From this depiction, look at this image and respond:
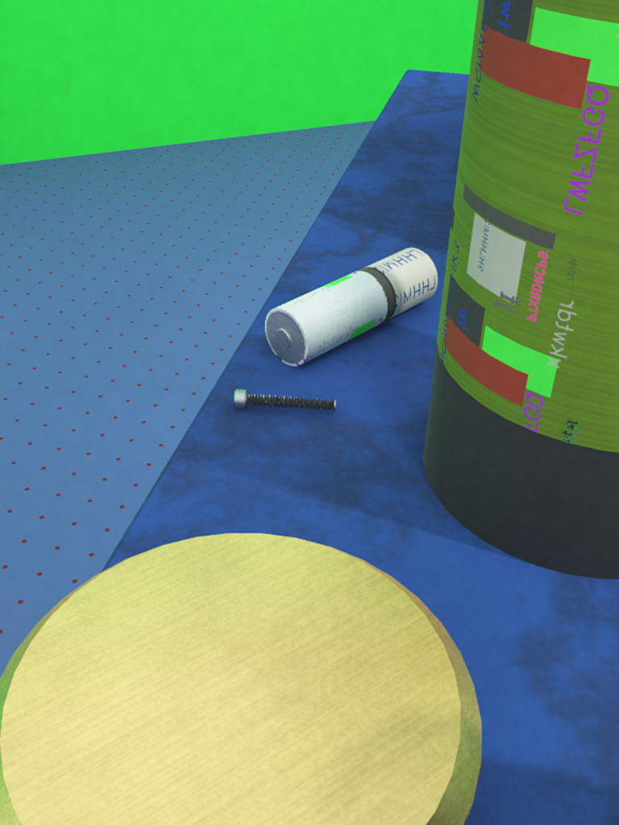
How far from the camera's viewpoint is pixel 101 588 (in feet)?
0.545

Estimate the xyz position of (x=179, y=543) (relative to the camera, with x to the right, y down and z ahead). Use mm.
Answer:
(-27, 27, 177)

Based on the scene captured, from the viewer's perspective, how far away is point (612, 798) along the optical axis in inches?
6.71

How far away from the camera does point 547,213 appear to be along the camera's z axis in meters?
0.175

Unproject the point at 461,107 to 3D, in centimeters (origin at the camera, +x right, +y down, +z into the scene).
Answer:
(9.6, -19.3, 54.8)

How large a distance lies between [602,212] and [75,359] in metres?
1.622

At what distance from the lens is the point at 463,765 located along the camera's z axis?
0.139 meters

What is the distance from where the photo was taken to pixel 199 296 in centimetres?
192.5

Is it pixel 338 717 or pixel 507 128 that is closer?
pixel 338 717

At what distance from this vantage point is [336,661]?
6.03 inches

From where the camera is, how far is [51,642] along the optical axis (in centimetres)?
15.5

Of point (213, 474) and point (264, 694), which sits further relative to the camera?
point (213, 474)

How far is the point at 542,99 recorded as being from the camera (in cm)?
16.6

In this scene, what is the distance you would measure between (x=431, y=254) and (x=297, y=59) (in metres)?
2.618

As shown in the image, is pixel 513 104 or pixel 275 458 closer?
pixel 513 104

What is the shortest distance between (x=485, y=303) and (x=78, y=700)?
0.120 m

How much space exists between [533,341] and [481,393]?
0.075 ft
